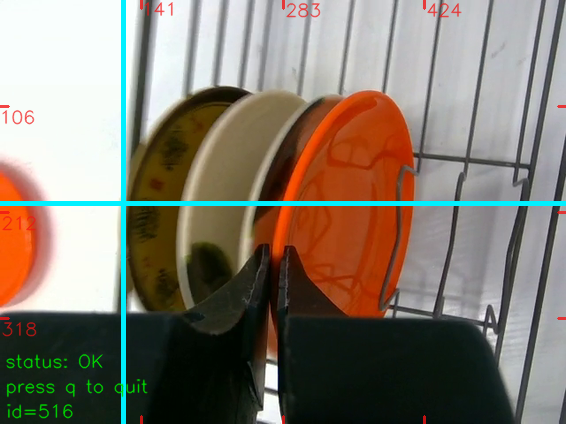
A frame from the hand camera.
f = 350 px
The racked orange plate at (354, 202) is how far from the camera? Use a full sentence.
In camera coordinates, the racked orange plate at (354, 202) has a depth of 20.2 centimetres.
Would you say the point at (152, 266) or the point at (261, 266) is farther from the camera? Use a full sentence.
Between the point at (152, 266) and the point at (261, 266), the one lying at greater depth is the point at (152, 266).
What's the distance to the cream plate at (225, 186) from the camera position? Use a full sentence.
From the viewpoint of this photo, the cream plate at (225, 186) is 15.9 centimetres away.
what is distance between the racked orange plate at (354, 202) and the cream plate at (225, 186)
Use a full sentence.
As the crow flies, the racked orange plate at (354, 202) to the cream plate at (225, 186) is 7.9 centimetres.
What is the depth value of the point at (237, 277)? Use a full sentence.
The depth at the point at (237, 277) is 10.3 centimetres.
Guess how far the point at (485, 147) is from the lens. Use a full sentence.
The range from the camera to the point at (485, 147) is 24.9 centimetres.
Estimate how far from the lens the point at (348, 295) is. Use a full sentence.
The distance between the camera and the point at (348, 295) comes out to 20.9 centimetres.
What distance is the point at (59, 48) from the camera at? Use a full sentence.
From where the picture was taken, the point at (59, 48) is about 32.5 centimetres away.
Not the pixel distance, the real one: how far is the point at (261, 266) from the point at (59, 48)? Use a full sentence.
From the point at (261, 266) to the point at (59, 48) it is 34.3 centimetres.
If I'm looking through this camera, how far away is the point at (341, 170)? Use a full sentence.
The picture puts the point at (341, 170) at a depth of 18.6 centimetres.
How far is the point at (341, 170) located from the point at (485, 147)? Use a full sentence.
The point at (341, 170) and the point at (485, 147) sit about 13.2 centimetres from each other.
